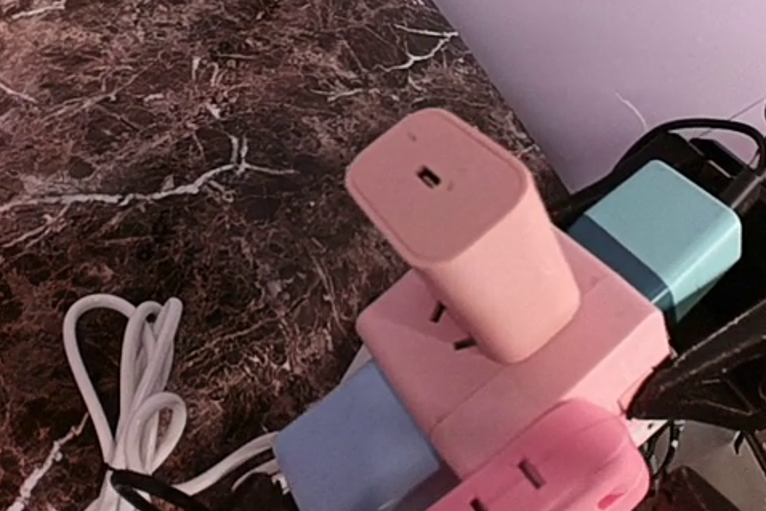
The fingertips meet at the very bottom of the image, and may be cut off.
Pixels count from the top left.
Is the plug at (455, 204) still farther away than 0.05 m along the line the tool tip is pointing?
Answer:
nope
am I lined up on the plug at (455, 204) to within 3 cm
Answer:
nope
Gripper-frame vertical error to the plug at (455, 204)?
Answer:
up by 0.049 m
